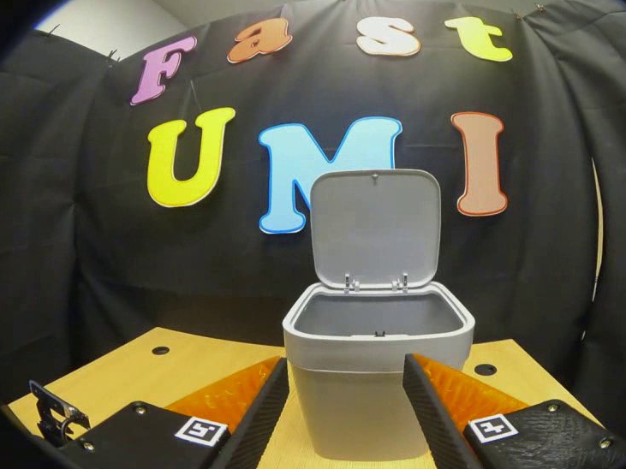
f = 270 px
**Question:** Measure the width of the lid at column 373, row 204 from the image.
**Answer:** 7.5 inches

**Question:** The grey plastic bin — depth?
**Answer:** 16.4 inches

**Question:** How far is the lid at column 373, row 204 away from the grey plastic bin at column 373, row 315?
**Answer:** 7.7 inches

